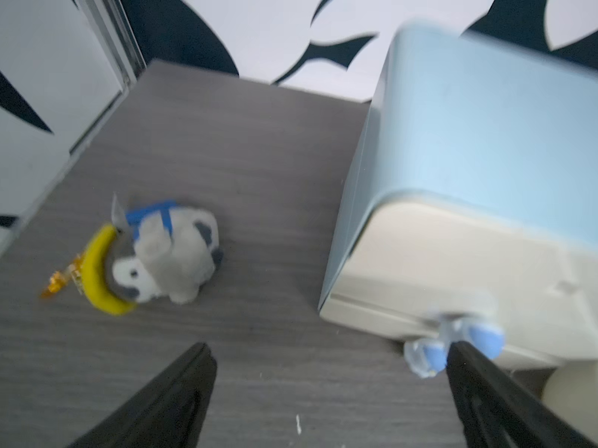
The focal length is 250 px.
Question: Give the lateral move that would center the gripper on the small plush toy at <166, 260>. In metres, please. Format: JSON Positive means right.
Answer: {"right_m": -0.102}

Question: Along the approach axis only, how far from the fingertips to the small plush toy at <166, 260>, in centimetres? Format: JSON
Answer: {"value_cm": 7.0}

